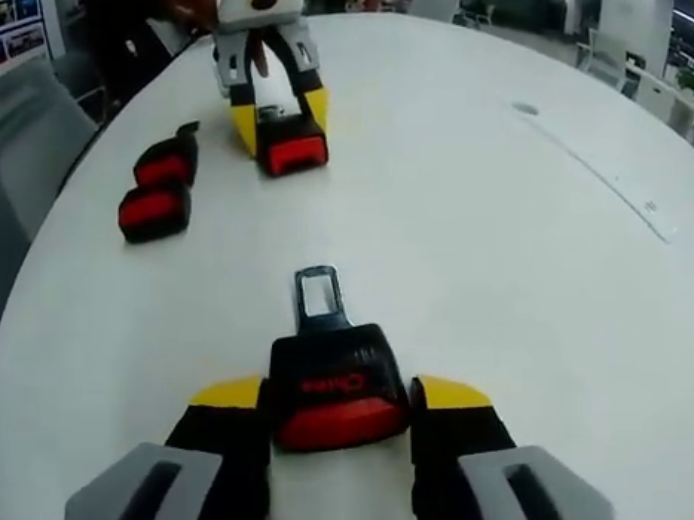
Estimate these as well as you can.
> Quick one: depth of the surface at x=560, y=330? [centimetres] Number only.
14.5
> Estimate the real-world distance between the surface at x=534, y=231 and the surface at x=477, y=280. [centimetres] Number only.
7.4
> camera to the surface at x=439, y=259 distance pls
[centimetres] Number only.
18.3
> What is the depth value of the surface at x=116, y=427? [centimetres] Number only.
10.7
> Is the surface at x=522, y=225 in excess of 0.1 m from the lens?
yes
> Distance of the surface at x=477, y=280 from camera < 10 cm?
no
